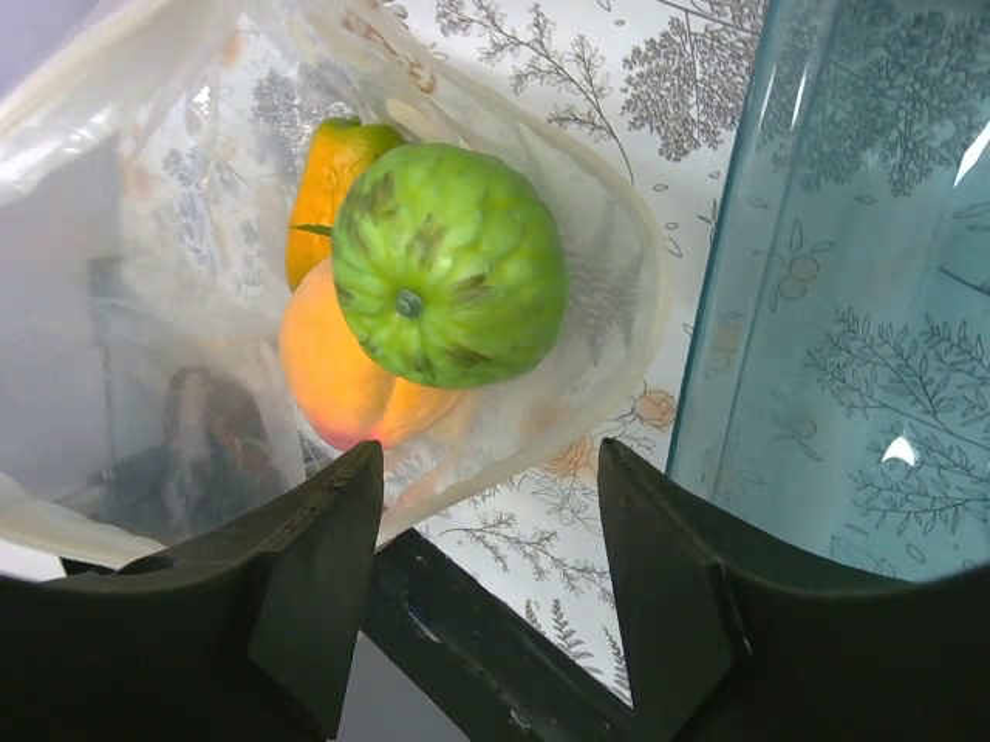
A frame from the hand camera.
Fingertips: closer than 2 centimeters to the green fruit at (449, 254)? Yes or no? No.
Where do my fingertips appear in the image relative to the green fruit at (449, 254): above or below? Below.
